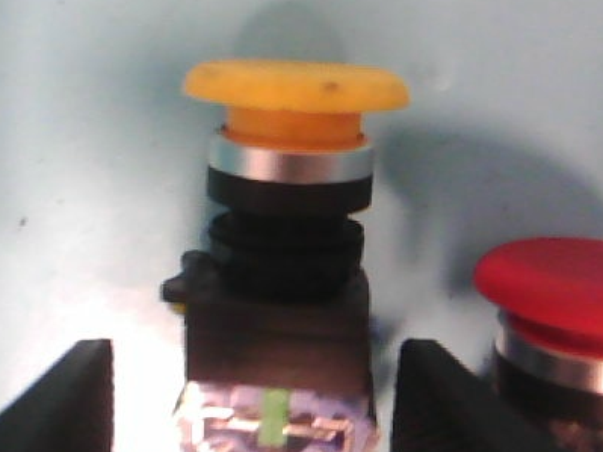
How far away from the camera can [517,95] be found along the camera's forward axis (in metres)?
0.161

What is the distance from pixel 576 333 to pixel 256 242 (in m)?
0.055

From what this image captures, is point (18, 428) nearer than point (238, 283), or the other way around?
point (18, 428)

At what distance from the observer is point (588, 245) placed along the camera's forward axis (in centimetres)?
14.5

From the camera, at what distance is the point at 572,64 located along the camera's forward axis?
0.159 m

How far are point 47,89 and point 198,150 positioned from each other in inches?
1.43

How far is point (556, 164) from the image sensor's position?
0.163 m

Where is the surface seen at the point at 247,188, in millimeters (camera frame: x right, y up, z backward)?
(-9, 6, -123)

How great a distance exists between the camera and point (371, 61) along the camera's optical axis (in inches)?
6.30

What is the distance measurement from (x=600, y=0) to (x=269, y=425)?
10.8cm

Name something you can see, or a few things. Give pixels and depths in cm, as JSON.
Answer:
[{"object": "boxed red button", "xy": [591, 322], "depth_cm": 12.4}, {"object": "boxed yellow button", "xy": [281, 277], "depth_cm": 12.5}]

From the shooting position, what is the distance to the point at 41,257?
171mm

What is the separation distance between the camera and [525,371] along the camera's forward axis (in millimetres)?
134

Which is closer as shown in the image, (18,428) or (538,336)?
(18,428)

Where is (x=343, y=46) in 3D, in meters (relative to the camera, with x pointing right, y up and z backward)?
(0.009, 0.038, -0.159)

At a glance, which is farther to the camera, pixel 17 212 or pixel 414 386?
pixel 17 212

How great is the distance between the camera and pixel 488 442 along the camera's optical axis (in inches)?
3.38

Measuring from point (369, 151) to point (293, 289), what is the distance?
0.089 feet
